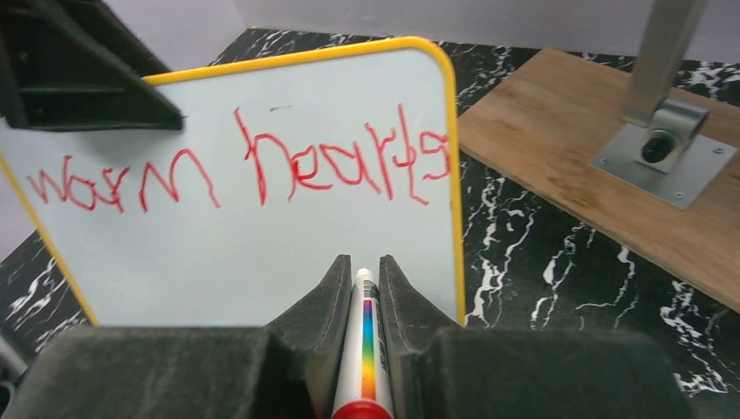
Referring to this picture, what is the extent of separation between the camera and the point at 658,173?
1.281ft

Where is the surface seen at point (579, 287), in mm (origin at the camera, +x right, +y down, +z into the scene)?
(200, 71, 359)

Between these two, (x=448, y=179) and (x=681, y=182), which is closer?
(x=448, y=179)

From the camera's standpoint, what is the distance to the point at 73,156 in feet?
0.868

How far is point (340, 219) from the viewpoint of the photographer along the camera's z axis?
10.28 inches

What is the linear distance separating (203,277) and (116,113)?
0.131m

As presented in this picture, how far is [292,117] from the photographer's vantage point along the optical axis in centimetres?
23.9

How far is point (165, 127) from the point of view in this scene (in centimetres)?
24.4

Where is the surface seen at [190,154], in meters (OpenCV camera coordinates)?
(-0.124, -0.040, 0.259)

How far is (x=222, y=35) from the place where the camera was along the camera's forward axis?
2.811 feet

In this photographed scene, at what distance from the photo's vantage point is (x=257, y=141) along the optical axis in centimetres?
24.9

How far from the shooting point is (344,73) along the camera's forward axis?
0.222 m

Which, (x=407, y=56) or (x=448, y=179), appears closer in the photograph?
(x=407, y=56)

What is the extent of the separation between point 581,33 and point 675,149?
26.2 centimetres

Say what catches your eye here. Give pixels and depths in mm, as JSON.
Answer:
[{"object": "white red-capped marker", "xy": [365, 349], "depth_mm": 88}]

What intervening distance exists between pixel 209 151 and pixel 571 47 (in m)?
0.542

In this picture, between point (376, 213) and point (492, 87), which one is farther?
point (492, 87)

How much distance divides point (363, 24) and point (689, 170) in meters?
0.572
